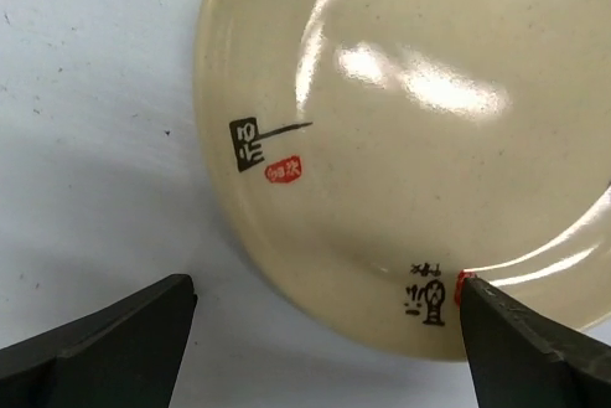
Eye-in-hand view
I need to center on the tan plate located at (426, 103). Shift left or right? Right for the tan plate.
how much further forward from the fingertips to the tan plate
In mm, please. 36 mm.
